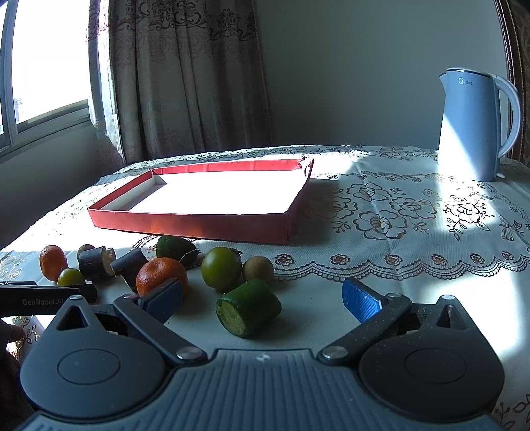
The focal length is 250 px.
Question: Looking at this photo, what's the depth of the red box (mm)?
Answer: I'd say 356 mm.

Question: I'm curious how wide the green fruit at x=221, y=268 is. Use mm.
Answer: 34 mm, roughly.

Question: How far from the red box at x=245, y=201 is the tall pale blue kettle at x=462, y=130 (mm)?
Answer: Best guess: 455 mm.

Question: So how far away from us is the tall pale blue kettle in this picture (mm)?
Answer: I'd estimate 353 mm.

